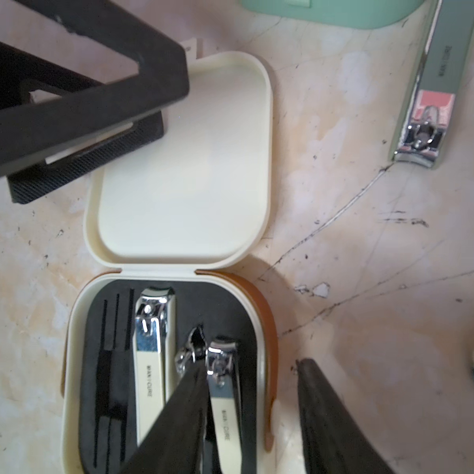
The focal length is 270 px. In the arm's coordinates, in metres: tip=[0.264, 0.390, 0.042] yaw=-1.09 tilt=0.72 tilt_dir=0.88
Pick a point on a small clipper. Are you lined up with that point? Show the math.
Small clipper: pixel (225, 410)
Spot straight below the gripper: (259, 373)
Offset right in the image ≈ -0.014 m
Offset up in the image ≈ -0.014 m
Image right, in the arm's axes = (cos(yaw), sin(yaw)) = (cos(-1.09), sin(-1.09)) = (0.462, -0.887)
Image up, in the arm's axes = (-sin(yaw), cos(yaw)) = (0.887, 0.462)
Move = offset right × image right + offset up × image up = -0.014 × (0.462, -0.887) + (-0.014) × (0.887, 0.462) = (-0.019, 0.006) m
Goal = tip + move = (0.264, 0.390) + (-0.019, 0.006) = (0.245, 0.396) m
Distance to move = √((-0.019)² + 0.006²) = 0.01992 m
Lined up (within 0.02 m)? 0.01992 < 0.02, so yes
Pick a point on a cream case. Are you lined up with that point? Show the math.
Cream case: pixel (73, 369)
Spot straight below the gripper: (259, 373)
Offset right in the image ≈ -0.101 m
Offset up in the image ≈ -0.007 m
Image right, in the arm's axes = (cos(yaw), sin(yaw)) = (cos(-1.09), sin(-1.09)) = (0.462, -0.887)
Image up, in the arm's axes = (-sin(yaw), cos(yaw)) = (0.887, 0.462)
Move = offset right × image right + offset up × image up = -0.101 × (0.462, -0.887) + (-0.007) × (0.887, 0.462) = (-0.053, 0.086) m
Goal = tip + move = (0.264, 0.390) + (-0.053, 0.086) = (0.211, 0.476) m
Distance to move = √((-0.053)² + 0.086²) = 0.101 m
Lined up (within 0.02 m)? 0.101 ≥ 0.02, so no
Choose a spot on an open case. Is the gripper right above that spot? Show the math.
Open case: pixel (109, 381)
Spot straight below the gripper: (259, 373)
Offset right in the image ≈ -0.078 m
Offset up in the image ≈ -0.011 m
Image right, in the arm's axes = (cos(yaw), sin(yaw)) = (cos(-1.09), sin(-1.09)) = (0.462, -0.887)
Image up, in the arm's axes = (-sin(yaw), cos(yaw)) = (0.887, 0.462)
Move = offset right × image right + offset up × image up = -0.078 × (0.462, -0.887) + (-0.011) × (0.887, 0.462) = (-0.046, 0.064) m
Goal = tip + move = (0.264, 0.390) + (-0.046, 0.064) = (0.218, 0.454) m
Distance to move = √((-0.046)² + 0.064²) = 0.079 m
Lined up (within 0.02 m)? 0.079 ≥ 0.02, so no
